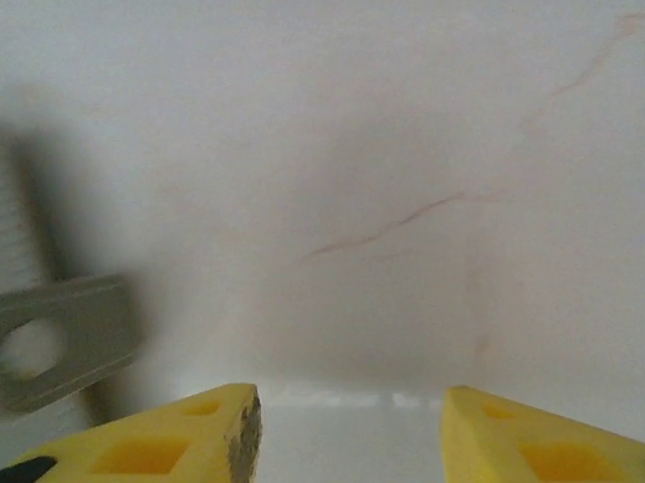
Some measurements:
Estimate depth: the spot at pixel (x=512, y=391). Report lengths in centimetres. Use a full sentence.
The z-distance from the camera to the spot at pixel (x=512, y=391) is 11.5 cm.
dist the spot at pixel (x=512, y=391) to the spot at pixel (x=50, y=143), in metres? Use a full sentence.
The segment joining the spot at pixel (x=512, y=391) and the spot at pixel (x=50, y=143) has a length of 0.126 m.
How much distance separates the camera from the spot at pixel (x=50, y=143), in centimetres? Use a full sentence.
In camera coordinates, the spot at pixel (x=50, y=143) has a depth of 11.8 cm.
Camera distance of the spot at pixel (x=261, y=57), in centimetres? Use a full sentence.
The camera is separated from the spot at pixel (x=261, y=57) by 10.9 cm.
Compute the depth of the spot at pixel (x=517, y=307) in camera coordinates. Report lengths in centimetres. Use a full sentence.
The z-distance from the camera to the spot at pixel (x=517, y=307) is 11.2 cm.
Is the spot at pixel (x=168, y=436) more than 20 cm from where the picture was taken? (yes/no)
No
